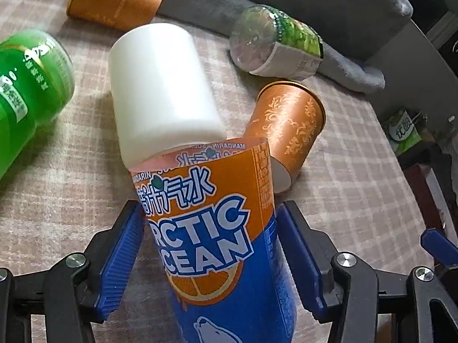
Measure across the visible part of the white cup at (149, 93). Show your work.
Actual size ≈ 6.6 cm
Edges: (113, 105), (206, 75)
Apparent size = √((206 - 113)² + (105 - 75)²) = 98 px
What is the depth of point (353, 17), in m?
0.41
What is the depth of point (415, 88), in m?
0.61
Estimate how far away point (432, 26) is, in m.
1.36
